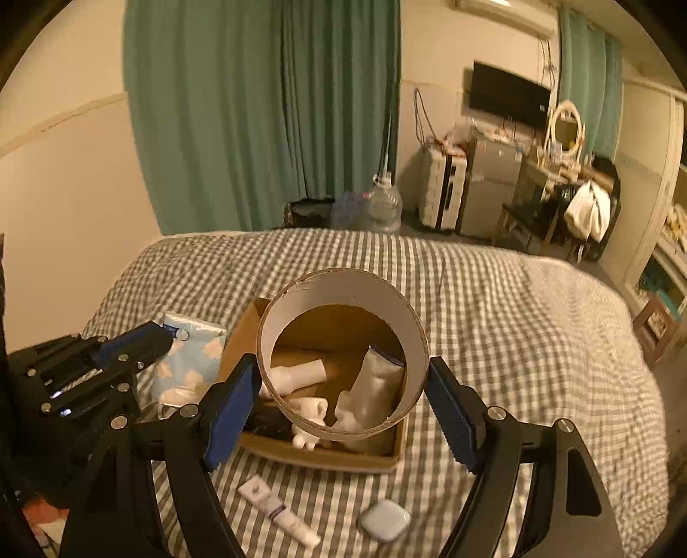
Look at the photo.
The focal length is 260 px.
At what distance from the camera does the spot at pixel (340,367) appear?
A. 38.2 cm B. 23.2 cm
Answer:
A
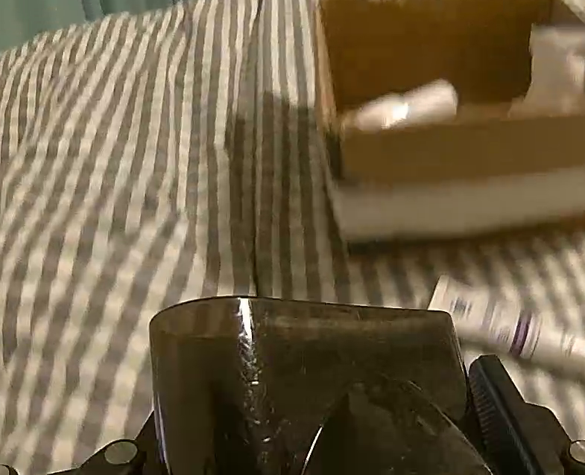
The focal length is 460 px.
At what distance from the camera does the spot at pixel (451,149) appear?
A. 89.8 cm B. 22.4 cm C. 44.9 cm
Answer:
B
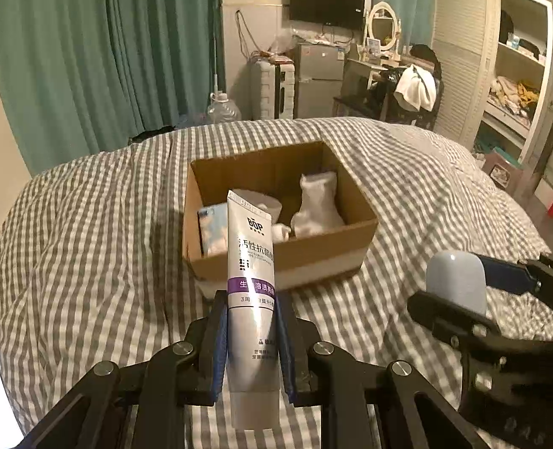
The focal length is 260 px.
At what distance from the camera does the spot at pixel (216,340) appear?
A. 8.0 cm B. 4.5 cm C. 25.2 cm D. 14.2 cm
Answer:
A
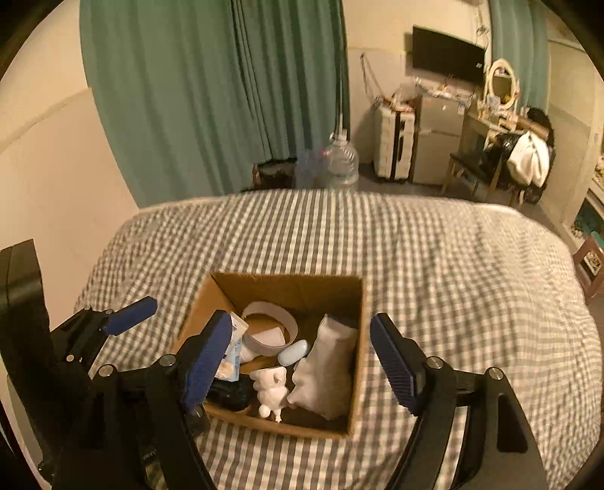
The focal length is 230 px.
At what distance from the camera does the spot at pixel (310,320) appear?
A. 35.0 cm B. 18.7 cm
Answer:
A
